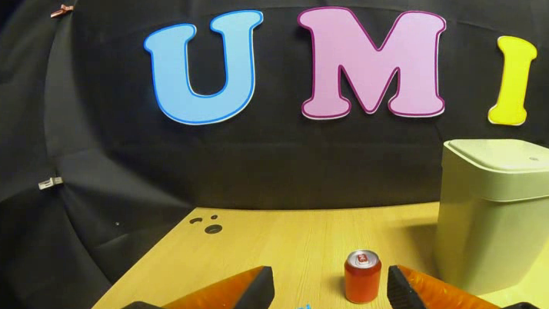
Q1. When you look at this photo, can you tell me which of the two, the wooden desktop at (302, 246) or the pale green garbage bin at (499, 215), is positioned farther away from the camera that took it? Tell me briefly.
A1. The wooden desktop lies farther out.

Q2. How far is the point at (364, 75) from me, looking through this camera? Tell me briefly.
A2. I'd say 53.9 centimeters.

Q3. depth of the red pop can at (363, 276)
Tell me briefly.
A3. It's about 32.8 centimeters away.

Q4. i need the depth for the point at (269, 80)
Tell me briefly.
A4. Roughly 59.0 centimeters.

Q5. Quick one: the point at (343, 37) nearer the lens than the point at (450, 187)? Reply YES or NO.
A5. NO

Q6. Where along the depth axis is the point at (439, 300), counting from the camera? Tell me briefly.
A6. 8.0 centimeters.

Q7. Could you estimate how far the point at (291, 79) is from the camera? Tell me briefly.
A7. Its depth is about 58.0 centimeters.

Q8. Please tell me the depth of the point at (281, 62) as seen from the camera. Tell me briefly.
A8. Close to 57.1 centimeters.

